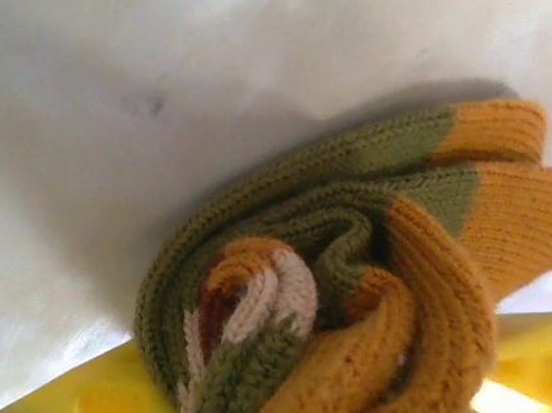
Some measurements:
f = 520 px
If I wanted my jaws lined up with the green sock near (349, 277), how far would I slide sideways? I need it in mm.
16 to the right
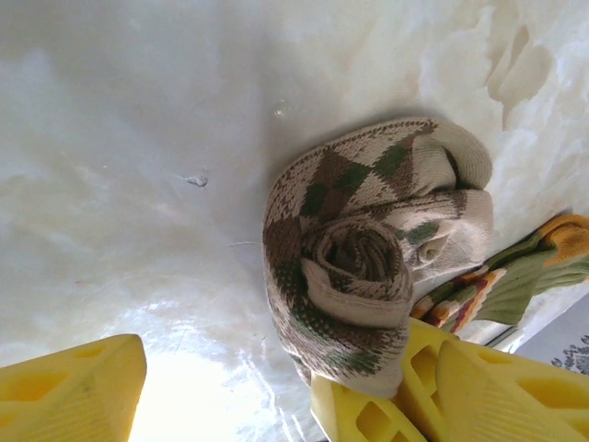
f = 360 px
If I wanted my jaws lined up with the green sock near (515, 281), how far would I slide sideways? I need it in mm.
174 to the right
